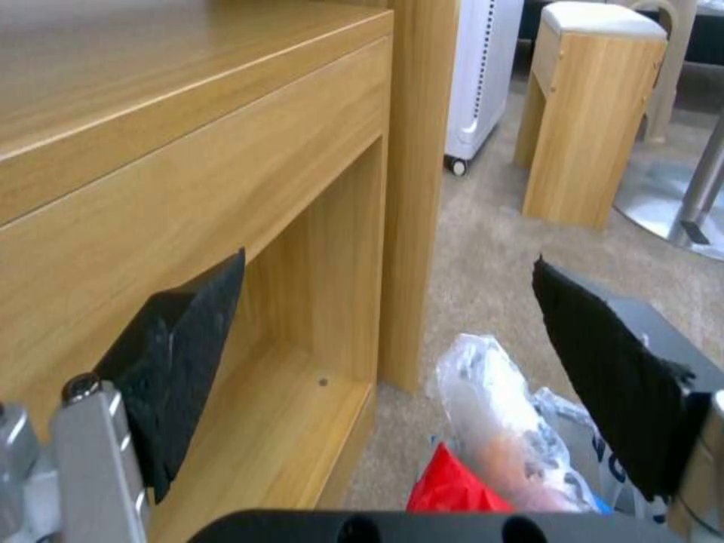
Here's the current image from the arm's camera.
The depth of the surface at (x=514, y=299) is 35 inches.
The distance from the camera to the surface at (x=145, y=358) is 3 inches.
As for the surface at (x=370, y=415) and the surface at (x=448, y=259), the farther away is the surface at (x=448, y=259).
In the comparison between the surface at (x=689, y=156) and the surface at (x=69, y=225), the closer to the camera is the surface at (x=69, y=225).
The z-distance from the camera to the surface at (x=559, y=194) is 44 inches.
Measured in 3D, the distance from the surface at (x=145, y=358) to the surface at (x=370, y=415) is 23 inches.
